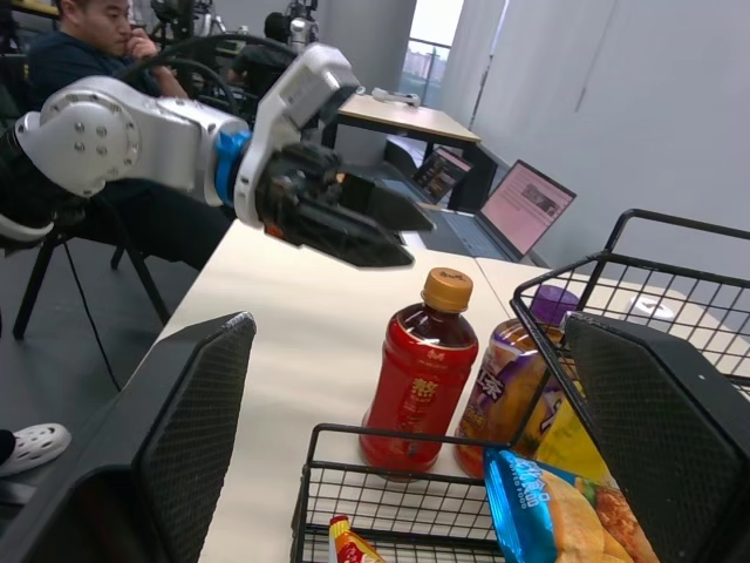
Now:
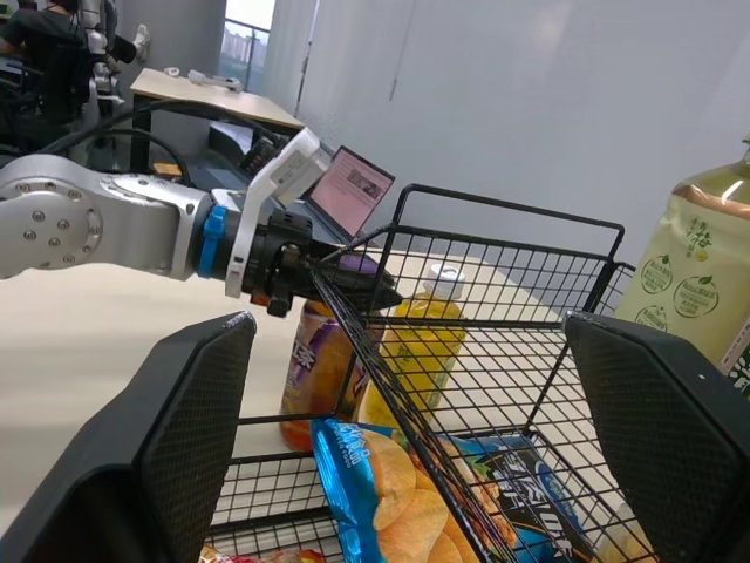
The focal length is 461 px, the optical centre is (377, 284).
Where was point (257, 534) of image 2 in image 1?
[417, 551]
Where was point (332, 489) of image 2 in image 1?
[502, 527]
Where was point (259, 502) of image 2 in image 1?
[423, 519]
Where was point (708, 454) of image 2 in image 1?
on the gripper
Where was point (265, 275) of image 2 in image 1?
moved
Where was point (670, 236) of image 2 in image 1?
out of view
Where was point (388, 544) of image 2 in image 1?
out of view
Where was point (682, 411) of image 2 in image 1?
on the gripper
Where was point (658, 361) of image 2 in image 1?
on the gripper
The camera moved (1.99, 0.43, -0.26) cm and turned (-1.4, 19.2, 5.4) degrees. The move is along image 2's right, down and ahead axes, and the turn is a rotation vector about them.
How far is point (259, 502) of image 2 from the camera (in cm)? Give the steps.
In image 1: (423, 519)
Lens distortion: small
With the camera's turn undone = (423, 519) rotated by (1.4, -19.2, -5.4) degrees = (289, 510)
Parallax in x = 289 − 259 = 30 px
Pixels from centre = 289 − 377 = -88 px
Depth = (focal length × move right − pixels from centre × move ahead) ÷ parallax = (461 × 1.99 − (-88) × (-0.26)) ÷ 30 = (917.39 − 22.88) ÷ 30 = 894.51 ÷ 30 = 29.8 cm
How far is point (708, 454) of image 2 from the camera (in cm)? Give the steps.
In image 1: it moves with the camera, so can't triangulate
Depth ≈ 6.1 cm
